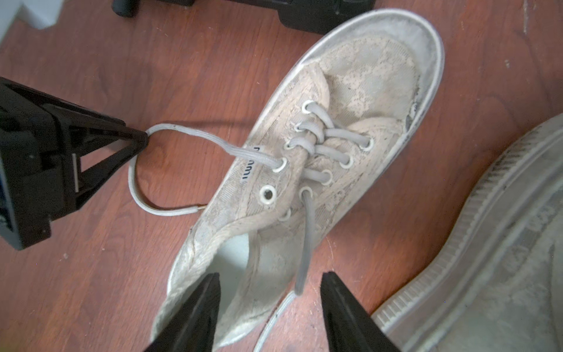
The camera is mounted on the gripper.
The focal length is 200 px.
[request] Is the case located at [310, 18] right of the gripper or left of it?
[reply] right
[request] What's the along-axis gap between the gripper tips and the case located at [310, 18] in centimeters?
[reply] 12.1
